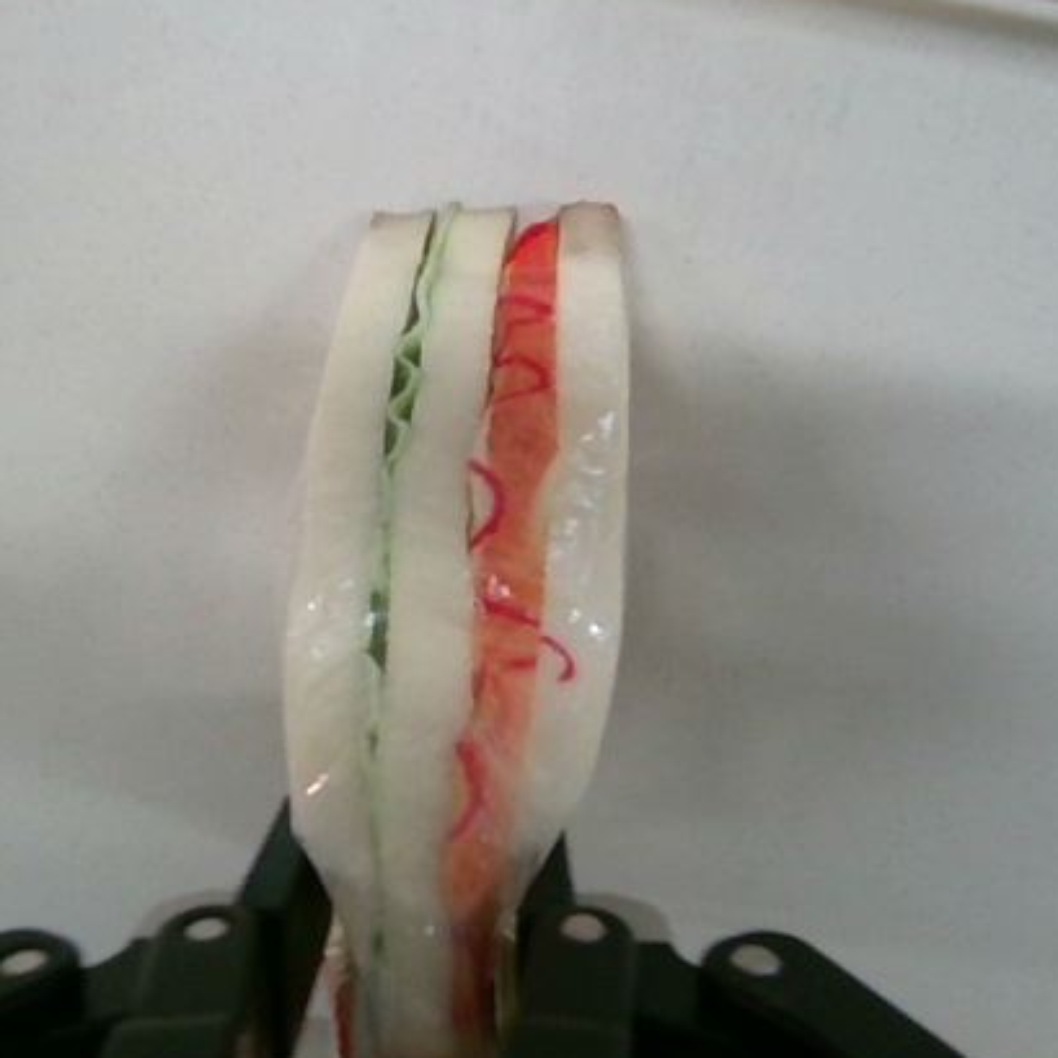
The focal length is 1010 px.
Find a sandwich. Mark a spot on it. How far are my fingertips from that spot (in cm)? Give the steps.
Where the fingertips would meet: pixel (426, 847), depth ≈ 16.3 cm
Sandwich: pixel (466, 591), depth ≈ 13.4 cm
Forward = object depth − fingertip depth = 13.4 − 16.3 = -2.9 cm
Right of the fingertips ≈ 0.8 cm
Down from the fingertips ≈ -4.4 cm
Straight-line distance = √(forward² + right² + down²) = √((-2.9)² + 0.8² + (-4.4)²) = 5.3 cm
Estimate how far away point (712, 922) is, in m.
0.235
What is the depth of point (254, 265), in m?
0.191
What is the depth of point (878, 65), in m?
0.175
